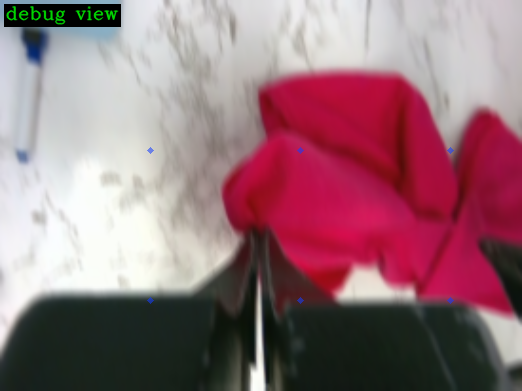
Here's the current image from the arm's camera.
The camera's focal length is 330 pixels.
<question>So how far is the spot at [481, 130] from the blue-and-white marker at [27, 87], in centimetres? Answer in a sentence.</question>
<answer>The direct distance between the spot at [481, 130] and the blue-and-white marker at [27, 87] works out to 45cm.</answer>
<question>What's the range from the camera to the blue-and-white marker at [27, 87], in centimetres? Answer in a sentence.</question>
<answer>The distance from the camera to the blue-and-white marker at [27, 87] is 24cm.</answer>
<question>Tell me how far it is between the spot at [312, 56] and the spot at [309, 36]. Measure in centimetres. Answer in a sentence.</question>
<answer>The spot at [309, 36] lies at a distance from the spot at [312, 56] of about 2cm.</answer>
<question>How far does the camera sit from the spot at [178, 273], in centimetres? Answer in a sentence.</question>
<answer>The estimated depth of the spot at [178, 273] from the camera is 30cm.</answer>
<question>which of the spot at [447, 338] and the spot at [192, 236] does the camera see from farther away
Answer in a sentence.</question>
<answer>Comparing the spot at [447, 338] with the spot at [192, 236], the object at greater depth is the spot at [192, 236].</answer>
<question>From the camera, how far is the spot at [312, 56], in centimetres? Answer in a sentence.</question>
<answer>The range from the camera to the spot at [312, 56] is 31cm.</answer>
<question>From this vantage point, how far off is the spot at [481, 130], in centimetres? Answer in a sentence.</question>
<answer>The distance between the lens and the spot at [481, 130] is 37cm.</answer>
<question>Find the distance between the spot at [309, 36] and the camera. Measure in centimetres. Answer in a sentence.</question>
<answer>Relative to the camera, the spot at [309, 36] sits at a depth of 30cm.</answer>
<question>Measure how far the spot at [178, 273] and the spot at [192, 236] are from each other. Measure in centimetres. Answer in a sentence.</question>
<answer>Between the spot at [178, 273] and the spot at [192, 236], the distance is 4cm.</answer>
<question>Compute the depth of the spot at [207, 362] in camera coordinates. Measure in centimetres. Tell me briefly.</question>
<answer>From the lens, the spot at [207, 362] is about 4cm away.</answer>
